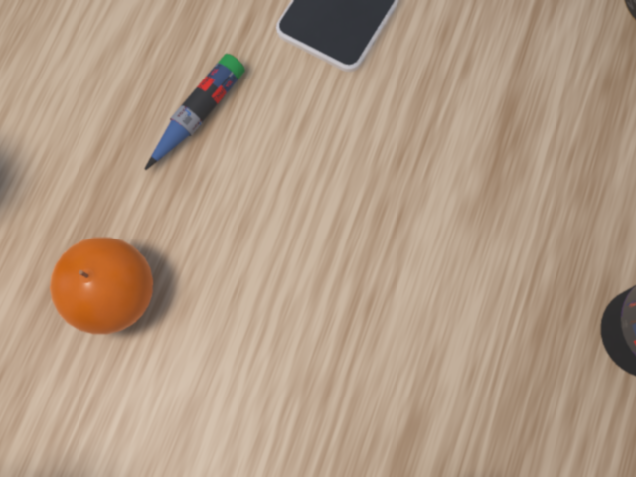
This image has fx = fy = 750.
Operator: Tell me the distance from the camera to the marker at x=199, y=105. Use cm. Roughly is fine. Number only.
Robot: 52
Operator: Which is closer to where the photo was taken from, the spot at x=17, y=299 or the spot at x=628, y=344?
Robot: spot at x=628, y=344
Operator: Let me know the depth of the spot at x=594, y=152. Use cm. Roughly is fine. Number only.
Robot: 52
Operator: Guess how far the spot at x=185, y=108 is from the lens. Use cm. Roughly is fine. Number only.
Robot: 52
Operator: Please report the distance between the lens and the spot at x=589, y=143. Use cm. Roughly is fine. Number only.
Robot: 52
Operator: In this picture, how far from the camera is the spot at x=162, y=393, in cm? Roughly is fine. Number only.
Robot: 49
